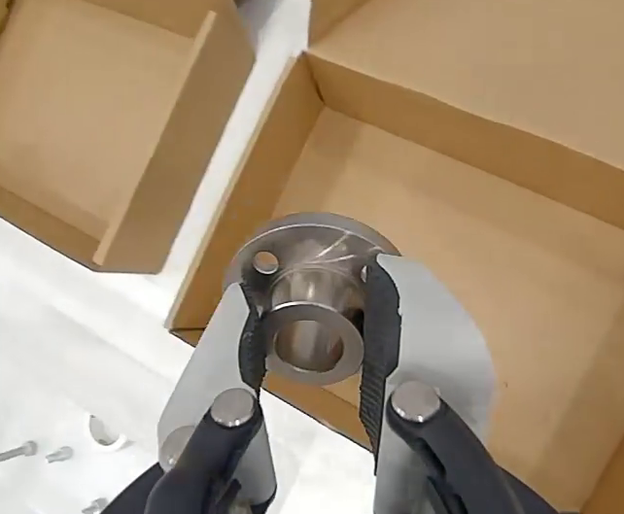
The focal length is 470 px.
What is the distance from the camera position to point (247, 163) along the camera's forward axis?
12.96 inches

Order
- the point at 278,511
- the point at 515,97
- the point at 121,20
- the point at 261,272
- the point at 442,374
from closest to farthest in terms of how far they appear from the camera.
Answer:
the point at 442,374
the point at 261,272
the point at 515,97
the point at 278,511
the point at 121,20

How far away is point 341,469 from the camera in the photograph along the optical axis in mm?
353

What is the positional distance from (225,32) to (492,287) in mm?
278

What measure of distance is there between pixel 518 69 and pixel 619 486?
0.282 m

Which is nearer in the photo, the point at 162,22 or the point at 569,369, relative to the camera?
the point at 569,369

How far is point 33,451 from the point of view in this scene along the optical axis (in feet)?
1.446

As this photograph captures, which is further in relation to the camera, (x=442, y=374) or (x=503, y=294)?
(x=503, y=294)

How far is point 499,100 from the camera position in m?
0.292

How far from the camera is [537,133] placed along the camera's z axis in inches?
10.76

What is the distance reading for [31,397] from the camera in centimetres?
45.1

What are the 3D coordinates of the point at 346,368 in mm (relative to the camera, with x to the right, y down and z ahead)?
(8, 33, 133)

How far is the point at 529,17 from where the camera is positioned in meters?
0.350

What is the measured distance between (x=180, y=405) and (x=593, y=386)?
1.004 feet

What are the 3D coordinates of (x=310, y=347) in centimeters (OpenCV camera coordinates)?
(-0.2, 2.6, 13.3)

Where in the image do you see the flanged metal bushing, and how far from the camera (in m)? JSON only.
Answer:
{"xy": [306, 344], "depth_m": 0.133}

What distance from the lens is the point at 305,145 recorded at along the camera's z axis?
0.393 metres

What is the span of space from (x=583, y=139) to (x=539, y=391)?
171 mm
